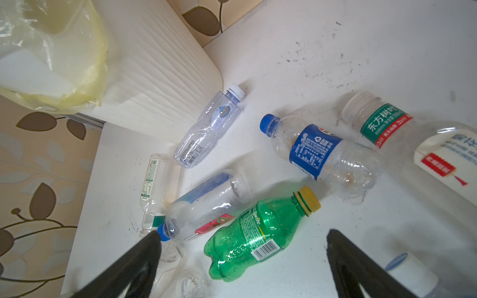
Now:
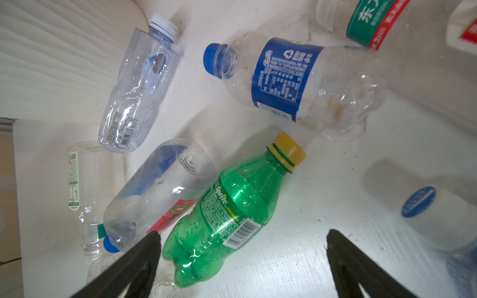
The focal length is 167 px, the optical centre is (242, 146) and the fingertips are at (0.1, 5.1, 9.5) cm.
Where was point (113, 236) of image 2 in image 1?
[170, 226]
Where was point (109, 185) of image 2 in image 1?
[166, 188]
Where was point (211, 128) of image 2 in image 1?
[253, 167]
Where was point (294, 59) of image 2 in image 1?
[321, 143]
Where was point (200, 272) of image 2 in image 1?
[227, 271]
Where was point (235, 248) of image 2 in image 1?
[258, 260]
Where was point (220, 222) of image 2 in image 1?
[252, 236]
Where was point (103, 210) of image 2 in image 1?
[160, 206]
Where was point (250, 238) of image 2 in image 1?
[270, 256]
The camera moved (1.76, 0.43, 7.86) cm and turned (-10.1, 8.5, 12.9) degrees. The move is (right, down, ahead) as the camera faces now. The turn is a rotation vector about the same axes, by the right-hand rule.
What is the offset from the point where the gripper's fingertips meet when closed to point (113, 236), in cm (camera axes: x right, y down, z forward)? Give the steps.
In image 1: (170, 226)
Lens distortion: small
Without the rotation = (170, 226) rotated by (10.1, -8.5, -12.9) degrees = (162, 213)
Parallax in x = 162 - 113 = 49 px
Pixels from centre = 162 - 242 = -80 px
Depth = (focal length × move right - pixels from centre × move ahead) / parallax = (167 × 1.76 - (-80) × 7.86) / 49 = (293.92 - (-628.8)) / 49 = 922.72 / 49 = 18.8 cm
Right of the camera ≈ -14.5 cm
Down from the camera ≈ 9.5 cm
Offset = (right, down, depth) - fingertips = (-14.5, 9.5, 18.8) - (0.1, 5.1, 9.5) = (-14.6, 4.4, 9.3) cm
Is that point where the fingertips would close? no
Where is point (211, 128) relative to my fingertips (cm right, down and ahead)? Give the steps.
In image 1: (253, 167)
Lens distortion: small
Without the rotation = (253, 167) rotated by (10.1, -8.5, -12.9) degrees = (229, 137)
Parallax in x = 229 - 211 = 18 px
Pixels from centre = 229 - 242 = -13 px
Depth = (focal length × move right - pixels from centre × move ahead) / parallax = (167 × 1.76 - (-13) × 7.86) / 18 = (293.92 - (-102.18)) / 18 = 396.1 / 18 = 22.0 cm
Right of the camera ≈ -4.0 cm
Down from the camera ≈ -2.2 cm
Offset = (right, down, depth) - fingertips = (-4.0, -2.2, 22.0) - (0.1, 5.1, 9.5) = (-4.1, -7.3, 12.5) cm
Is that point where the fingertips would close? no
